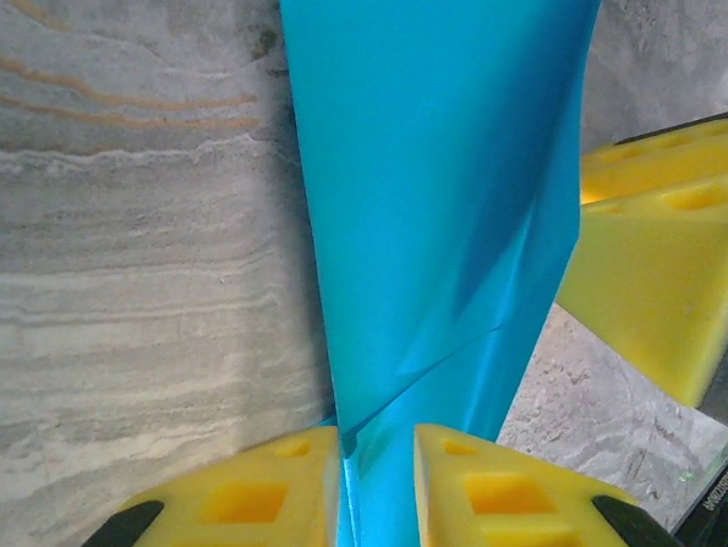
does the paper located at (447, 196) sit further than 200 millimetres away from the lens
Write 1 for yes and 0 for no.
0
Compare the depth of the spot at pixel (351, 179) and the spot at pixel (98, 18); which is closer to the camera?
The spot at pixel (98, 18).
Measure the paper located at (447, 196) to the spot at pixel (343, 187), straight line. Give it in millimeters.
Roughly 26 millimetres.
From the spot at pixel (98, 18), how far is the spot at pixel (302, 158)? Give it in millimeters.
Roughly 35 millimetres.
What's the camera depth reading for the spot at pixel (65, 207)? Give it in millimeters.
Roughly 64 millimetres.
